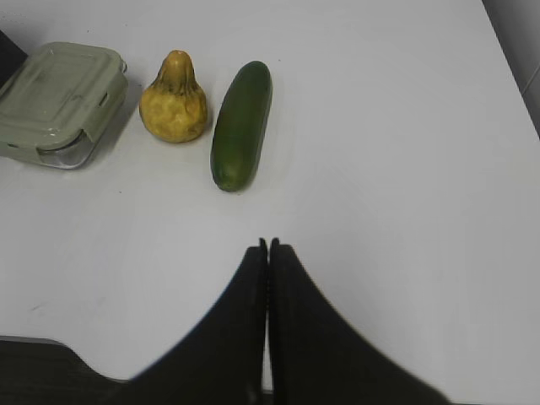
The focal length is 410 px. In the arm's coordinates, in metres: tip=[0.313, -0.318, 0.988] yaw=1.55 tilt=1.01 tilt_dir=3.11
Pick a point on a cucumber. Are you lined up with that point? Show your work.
Cucumber: pixel (240, 125)
Spot straight below the gripper: (259, 386)
Offset right in the picture ≈ -0.018 m
Offset up in the picture ≈ 0.230 m
Picture right, in the arm's axes = (cos(yaw), sin(yaw)) = (cos(1.55), sin(1.55)) = (0.021, 1.000)
Picture up, in the arm's axes = (-sin(yaw), cos(yaw)) = (-1.000, 0.021)
Move = offset right × picture right + offset up × picture up = -0.018 × (0.021, 1.000) + 0.230 × (-1.000, 0.021) = (-0.230, -0.013) m
Goal = tip + move = (0.313, -0.318) + (-0.230, -0.013) = (0.083, -0.331) m
Distance to move = √((-0.230)² + (-0.013)²) = 0.230 m
Lined up (within 0.02 m)? 0.230 ≥ 0.02, so no
